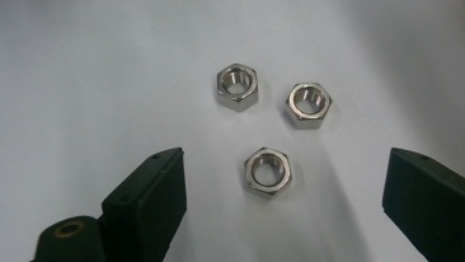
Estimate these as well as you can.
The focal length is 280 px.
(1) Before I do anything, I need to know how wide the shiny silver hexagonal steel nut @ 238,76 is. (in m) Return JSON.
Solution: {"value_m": 0.020}
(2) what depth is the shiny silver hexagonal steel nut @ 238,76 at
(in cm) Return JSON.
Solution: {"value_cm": 14.6}
